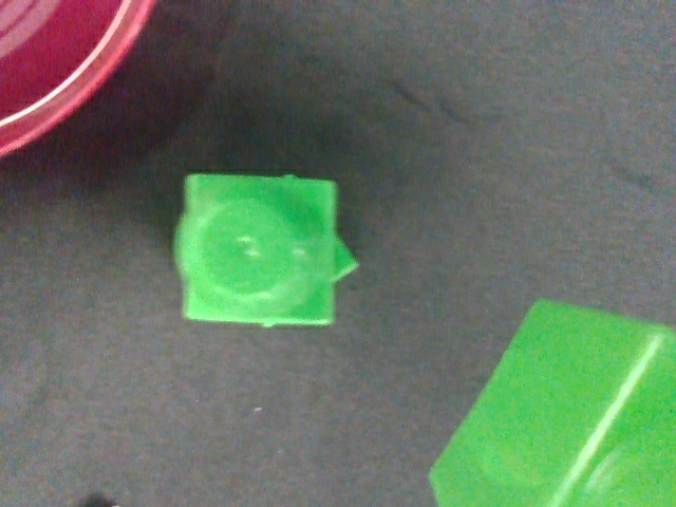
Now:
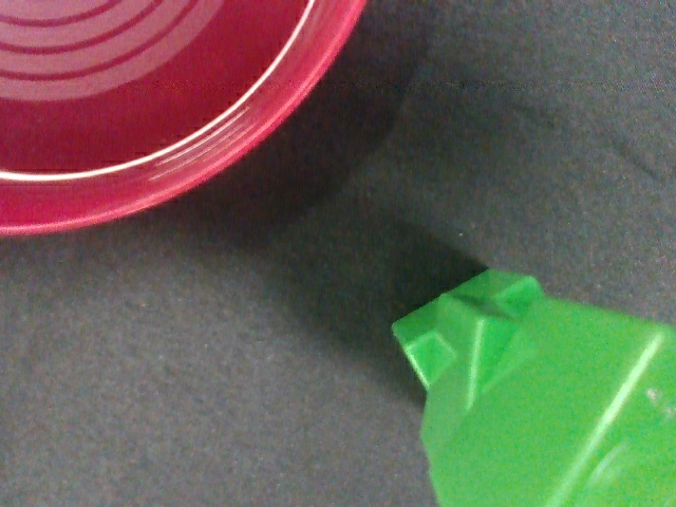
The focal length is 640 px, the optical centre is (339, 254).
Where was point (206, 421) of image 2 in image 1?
[77, 330]
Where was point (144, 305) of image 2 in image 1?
[19, 240]
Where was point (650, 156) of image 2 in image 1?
[417, 90]
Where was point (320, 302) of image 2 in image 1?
[163, 227]
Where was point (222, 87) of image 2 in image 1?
[67, 56]
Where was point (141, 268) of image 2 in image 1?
[15, 210]
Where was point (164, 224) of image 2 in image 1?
[31, 172]
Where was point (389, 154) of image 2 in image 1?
[210, 103]
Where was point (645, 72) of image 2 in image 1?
[408, 22]
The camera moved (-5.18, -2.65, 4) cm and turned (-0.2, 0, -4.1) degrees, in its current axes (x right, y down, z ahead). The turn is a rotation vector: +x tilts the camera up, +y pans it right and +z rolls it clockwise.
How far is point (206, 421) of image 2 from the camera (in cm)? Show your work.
Same point in image 1: (77, 330)
Lens distortion: small
Corrected for the turn = (77, 330) rotated by (0.2, 0, 4.1) degrees = (72, 309)
Shift in x = 72 − 206 = -134 px
Pixels from centre = 72 − 339 = -267 px
Depth = (focal length × move right − pixels from centre × move ahead) ÷ shift = (640 × (-5.18) − (-267) × 4) ÷ (-134) = (-3315.2 − (-1068)) ÷ (-134) = -2247.2 ÷ (-134) = 16.8 cm
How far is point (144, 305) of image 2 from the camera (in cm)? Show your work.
Same point in image 1: (19, 240)
Lens distortion: small
Corrected for the turn = (19, 240) rotated by (0.2, 0, 4.1) degrees = (21, 215)
Shift in x = 21 − 144 = -123 px
Pixels from centre = 21 − 339 = -318 px
Depth = (focal length × move right − pixels from centre × move ahead) ÷ shift = (640 × (-5.18) − (-318) × 4) ÷ (-123) = (-3315.2 − (-1272)) ÷ (-123) = -2043.2 ÷ (-123) = 16.6 cm
